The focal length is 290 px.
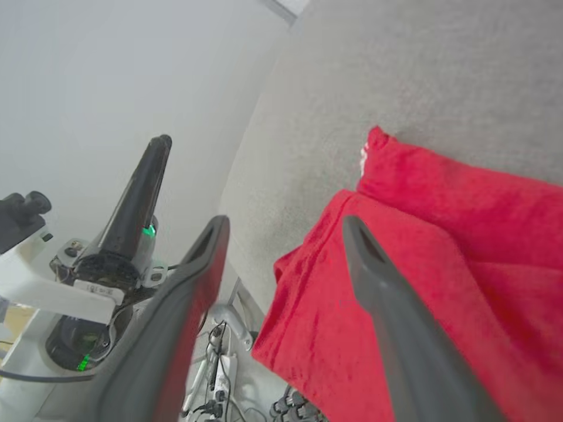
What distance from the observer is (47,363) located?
209 millimetres

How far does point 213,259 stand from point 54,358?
22.0 cm

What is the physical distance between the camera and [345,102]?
270mm

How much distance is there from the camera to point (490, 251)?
136 millimetres

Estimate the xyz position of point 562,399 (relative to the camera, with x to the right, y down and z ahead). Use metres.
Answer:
(0.104, 0.070, 0.098)

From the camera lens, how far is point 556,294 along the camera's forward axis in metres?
0.11

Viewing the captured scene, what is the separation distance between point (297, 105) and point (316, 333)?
272 millimetres

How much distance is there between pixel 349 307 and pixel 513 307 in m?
0.08

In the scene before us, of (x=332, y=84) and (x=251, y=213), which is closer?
(x=332, y=84)

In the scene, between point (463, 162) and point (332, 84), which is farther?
point (332, 84)

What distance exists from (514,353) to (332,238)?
0.377 ft

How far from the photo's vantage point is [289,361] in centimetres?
19.7

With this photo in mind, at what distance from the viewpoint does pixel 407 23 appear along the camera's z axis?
0.762 feet

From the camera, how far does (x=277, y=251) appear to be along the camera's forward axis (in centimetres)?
30.2

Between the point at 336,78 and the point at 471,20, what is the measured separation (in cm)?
13.6

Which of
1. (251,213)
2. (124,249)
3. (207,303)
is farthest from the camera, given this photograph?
(251,213)

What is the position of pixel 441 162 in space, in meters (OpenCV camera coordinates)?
(0.095, -0.029, 0.166)

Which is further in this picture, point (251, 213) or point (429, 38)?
point (251, 213)

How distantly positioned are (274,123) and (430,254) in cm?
31.2

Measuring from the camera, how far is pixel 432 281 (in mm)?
140

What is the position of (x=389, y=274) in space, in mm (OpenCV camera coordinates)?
(28, 16, 74)

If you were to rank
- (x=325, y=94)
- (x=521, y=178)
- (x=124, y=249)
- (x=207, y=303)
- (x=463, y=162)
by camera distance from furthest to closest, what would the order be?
(x=325, y=94) → (x=124, y=249) → (x=463, y=162) → (x=521, y=178) → (x=207, y=303)

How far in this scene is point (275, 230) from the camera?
12.45 inches
